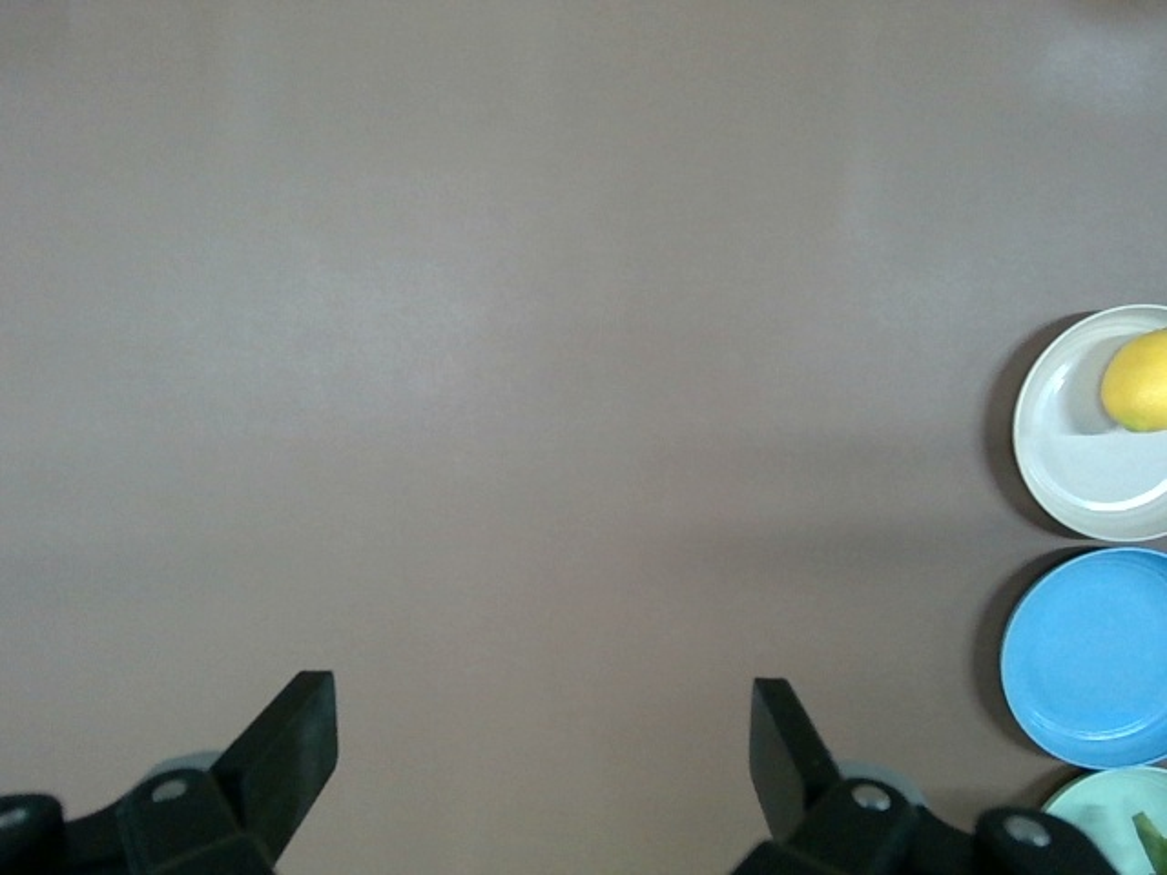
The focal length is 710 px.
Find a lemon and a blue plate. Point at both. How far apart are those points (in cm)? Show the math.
Lemon: at (1138, 378), depth ≈ 54.7 cm
Blue plate: at (1096, 657), depth ≈ 60.0 cm
Offset across the image ≈ 23.4 cm
Depth offset = 60.0 − 54.7 = 5.3 cm
Distance = √(offset across the image² + depth offset²) = √(23.4² + 5.3²) = 24.0 cm
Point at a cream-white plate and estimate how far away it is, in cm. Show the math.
Location: (1085, 465)
Edge pixels: (1090, 316), (1090, 536)
Apparent span = 536 − 316 = 220 px
Actual span ≈ 18.2 cm
Depth = focal length × actual span / apparent span = 710 × 18.2 / 220 = 58.7 cm
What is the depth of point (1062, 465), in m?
0.584
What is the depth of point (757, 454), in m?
0.591
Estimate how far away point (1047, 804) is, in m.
0.612
